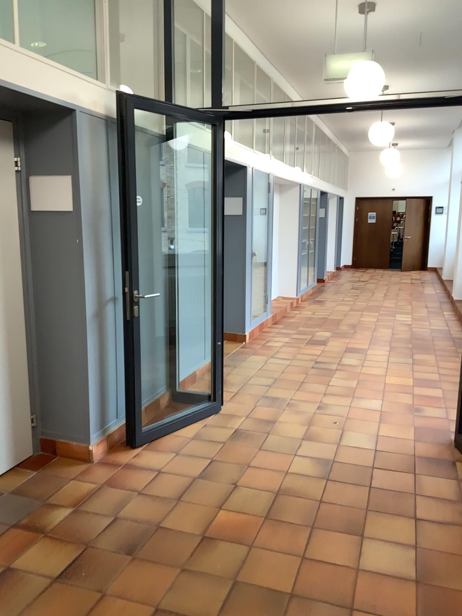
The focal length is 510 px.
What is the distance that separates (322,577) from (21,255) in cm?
242

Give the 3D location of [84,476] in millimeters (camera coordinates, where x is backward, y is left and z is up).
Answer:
(-3070, 874, -1050)

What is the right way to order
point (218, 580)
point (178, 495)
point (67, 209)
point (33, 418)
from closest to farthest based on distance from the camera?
point (218, 580), point (178, 495), point (67, 209), point (33, 418)

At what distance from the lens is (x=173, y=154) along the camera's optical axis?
4.08 metres

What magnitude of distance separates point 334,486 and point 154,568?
3.88 ft

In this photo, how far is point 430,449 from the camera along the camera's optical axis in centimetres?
344

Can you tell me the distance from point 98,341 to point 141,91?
208 cm

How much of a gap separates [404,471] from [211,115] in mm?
2727

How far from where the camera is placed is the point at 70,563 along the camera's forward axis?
7.57ft

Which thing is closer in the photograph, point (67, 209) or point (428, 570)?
point (428, 570)

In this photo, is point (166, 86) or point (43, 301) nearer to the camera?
point (43, 301)

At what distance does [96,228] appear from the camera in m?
3.20

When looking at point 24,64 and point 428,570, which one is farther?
point 24,64

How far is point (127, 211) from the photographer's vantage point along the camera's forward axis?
3229 mm

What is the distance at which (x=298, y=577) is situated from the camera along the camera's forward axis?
2223 mm

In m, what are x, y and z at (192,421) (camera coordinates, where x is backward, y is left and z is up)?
(-3.88, 0.28, -0.91)

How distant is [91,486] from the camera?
2.96 meters

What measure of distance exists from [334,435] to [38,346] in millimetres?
2119

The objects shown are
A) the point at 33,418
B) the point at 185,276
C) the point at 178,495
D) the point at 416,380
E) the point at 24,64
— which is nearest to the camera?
the point at 24,64

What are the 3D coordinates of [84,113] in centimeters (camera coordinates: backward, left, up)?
(-306, 87, 112)

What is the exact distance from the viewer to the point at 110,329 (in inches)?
132

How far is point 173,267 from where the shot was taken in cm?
420

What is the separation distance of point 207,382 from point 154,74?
261 cm
